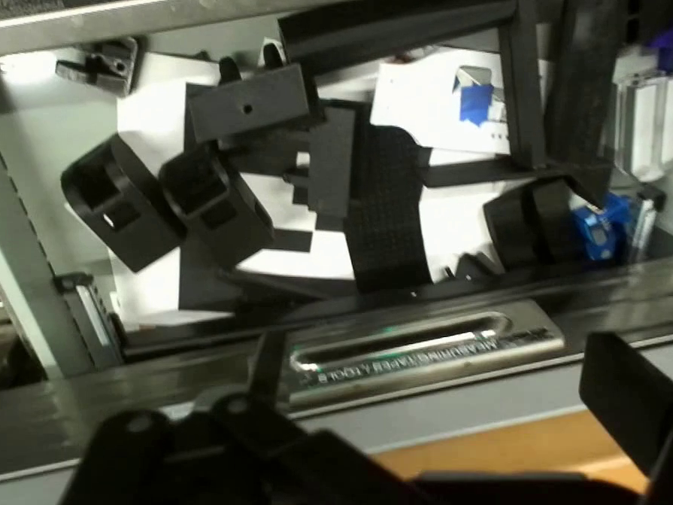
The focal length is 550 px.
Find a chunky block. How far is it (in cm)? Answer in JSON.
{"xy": [139, 230], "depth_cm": 37.9}
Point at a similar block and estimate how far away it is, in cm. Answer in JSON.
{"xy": [235, 224], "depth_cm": 38.8}
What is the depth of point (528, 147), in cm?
39.4
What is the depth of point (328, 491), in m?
0.08
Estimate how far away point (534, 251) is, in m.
0.47
